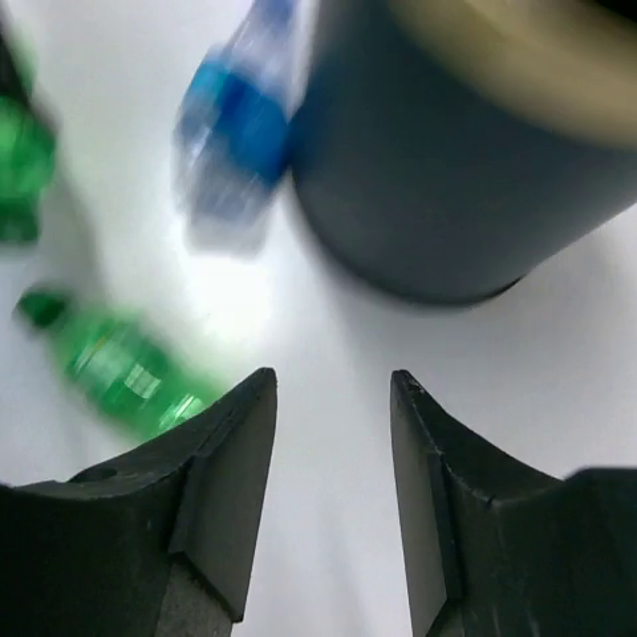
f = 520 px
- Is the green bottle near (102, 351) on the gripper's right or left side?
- left
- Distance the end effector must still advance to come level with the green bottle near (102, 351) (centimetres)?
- 10.1 cm
